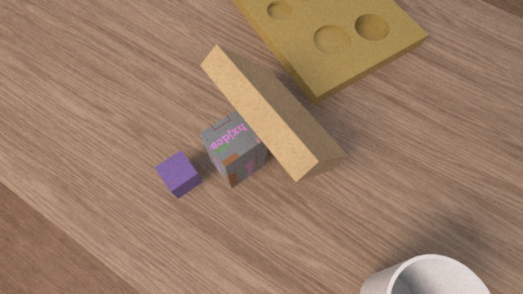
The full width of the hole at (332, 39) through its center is 5.1 cm.
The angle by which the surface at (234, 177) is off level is 90°.
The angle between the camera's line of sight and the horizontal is 68°.
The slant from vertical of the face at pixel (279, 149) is 55°.
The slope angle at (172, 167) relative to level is 0°.
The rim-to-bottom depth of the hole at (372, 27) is 2.0 cm.
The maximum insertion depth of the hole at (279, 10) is 0.8 cm.
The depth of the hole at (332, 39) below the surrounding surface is 0.7 cm.
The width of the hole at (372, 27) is 4.8 cm.
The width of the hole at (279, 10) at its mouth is 3.6 cm.
